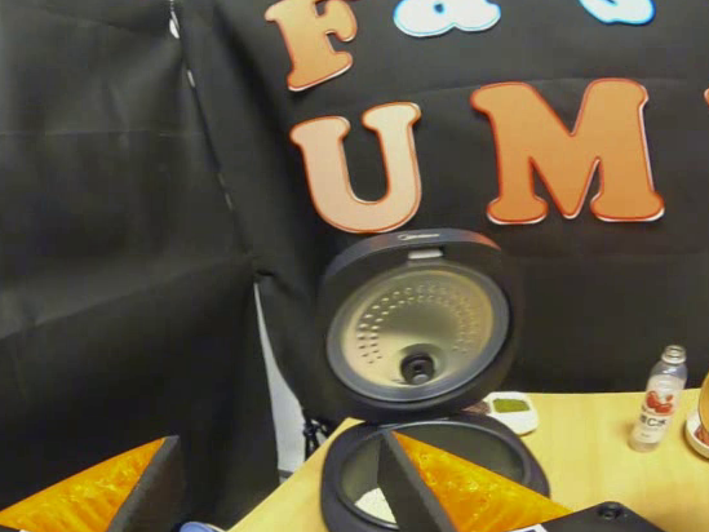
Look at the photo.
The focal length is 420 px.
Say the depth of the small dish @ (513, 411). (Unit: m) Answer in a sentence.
The distance from the camera to the small dish @ (513, 411) is 0.681 meters.

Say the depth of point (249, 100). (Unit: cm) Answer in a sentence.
The estimated depth of point (249, 100) from the camera is 103.9 centimeters.

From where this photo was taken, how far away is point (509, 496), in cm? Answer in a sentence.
Point (509, 496) is at a depth of 10.1 centimeters.

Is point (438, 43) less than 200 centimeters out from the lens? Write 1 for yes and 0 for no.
1

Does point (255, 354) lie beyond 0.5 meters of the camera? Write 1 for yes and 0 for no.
1

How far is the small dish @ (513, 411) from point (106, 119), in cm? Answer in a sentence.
The segment joining the small dish @ (513, 411) and point (106, 119) has a length of 108.5 centimeters.

